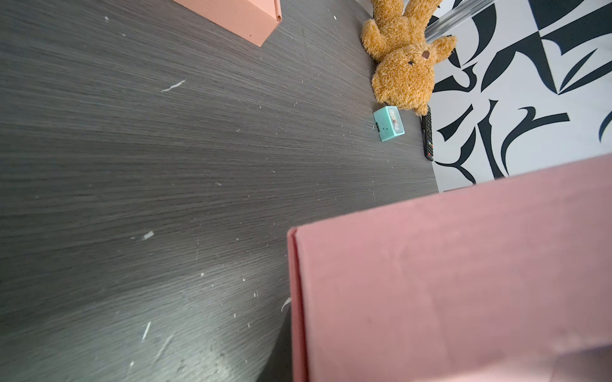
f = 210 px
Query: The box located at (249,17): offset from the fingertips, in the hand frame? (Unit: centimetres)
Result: It's 6.5 cm to the left, 13.2 cm up and 21.4 cm forward.
